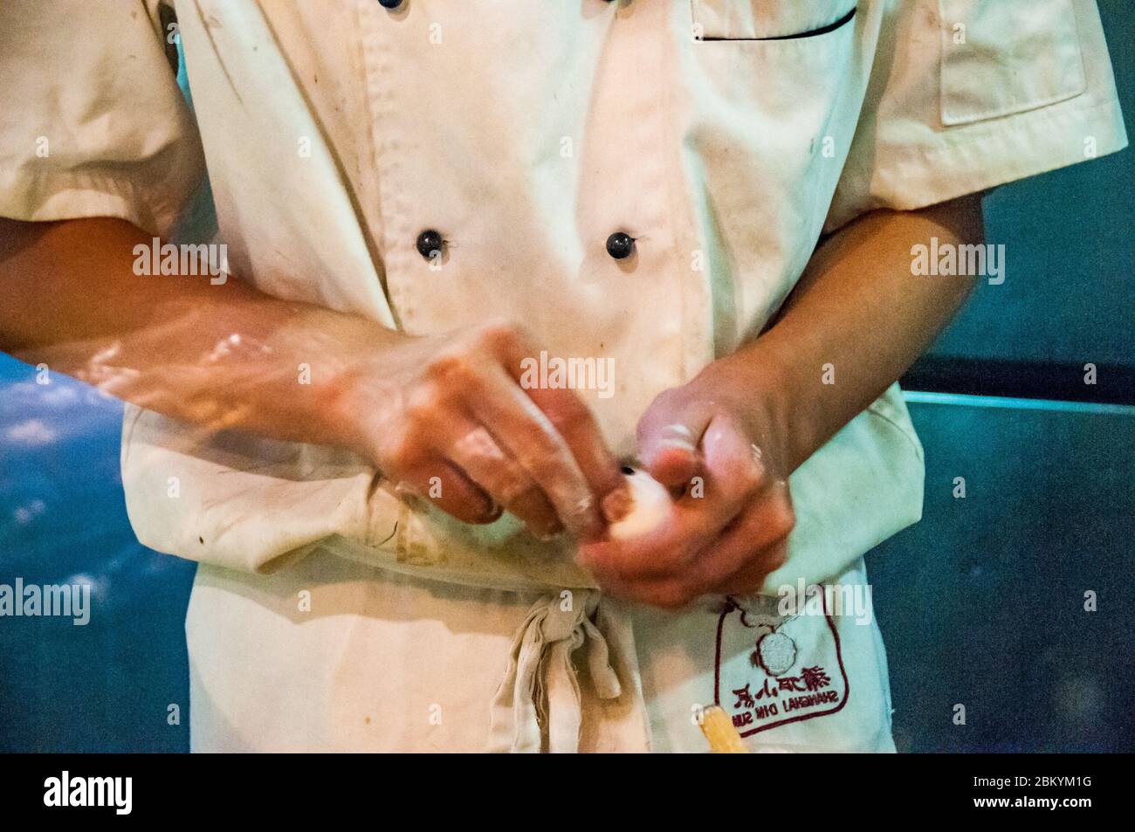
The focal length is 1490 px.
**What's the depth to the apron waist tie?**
923 millimeters.

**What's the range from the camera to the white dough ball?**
844 millimeters.

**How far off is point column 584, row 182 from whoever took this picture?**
899 millimeters.

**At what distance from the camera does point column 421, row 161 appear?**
887 millimeters.

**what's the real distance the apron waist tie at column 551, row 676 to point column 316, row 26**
417 millimeters.

